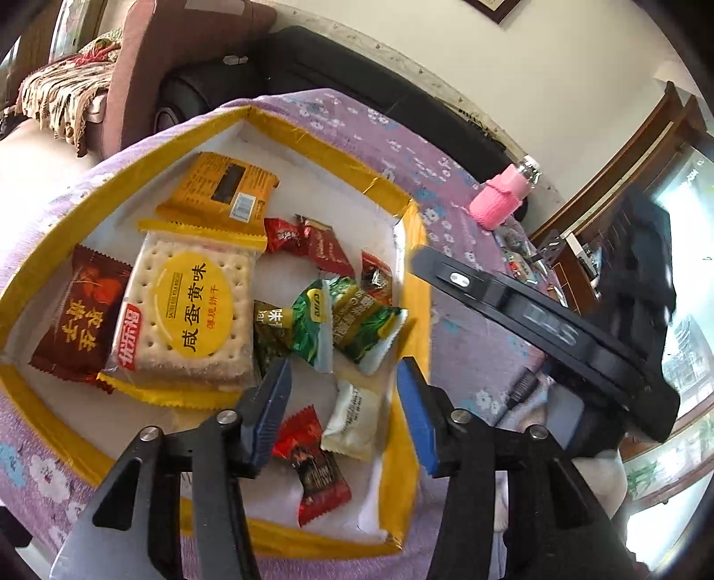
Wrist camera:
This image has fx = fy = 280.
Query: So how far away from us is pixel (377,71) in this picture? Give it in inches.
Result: Pixel (377,71) sits about 44.5 inches away.
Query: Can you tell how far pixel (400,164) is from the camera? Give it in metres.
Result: It's about 0.462 metres away.
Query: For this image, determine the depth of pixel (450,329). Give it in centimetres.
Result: Roughly 27.1 centimetres.
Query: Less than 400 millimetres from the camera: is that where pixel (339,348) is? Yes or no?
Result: Yes.
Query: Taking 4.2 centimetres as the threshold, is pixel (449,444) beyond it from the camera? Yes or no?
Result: Yes.
